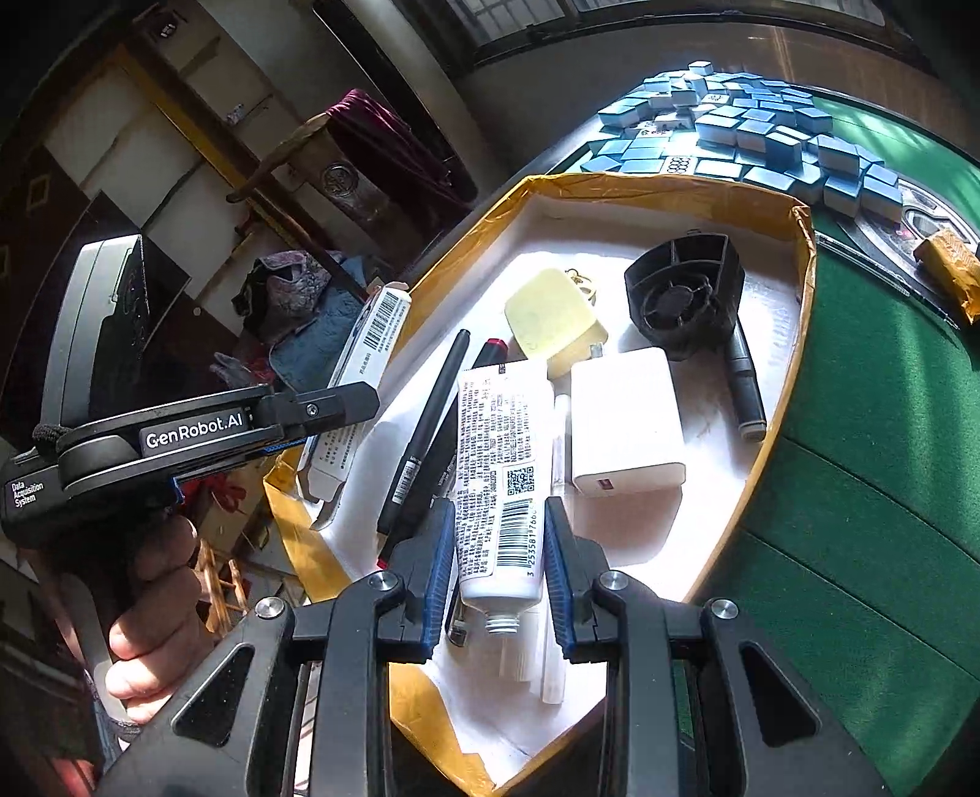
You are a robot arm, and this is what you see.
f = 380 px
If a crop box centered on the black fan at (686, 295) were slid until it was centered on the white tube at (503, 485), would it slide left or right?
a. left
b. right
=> a
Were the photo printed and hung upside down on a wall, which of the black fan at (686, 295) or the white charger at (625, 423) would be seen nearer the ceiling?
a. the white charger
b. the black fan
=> a
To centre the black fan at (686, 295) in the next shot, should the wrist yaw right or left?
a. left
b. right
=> b
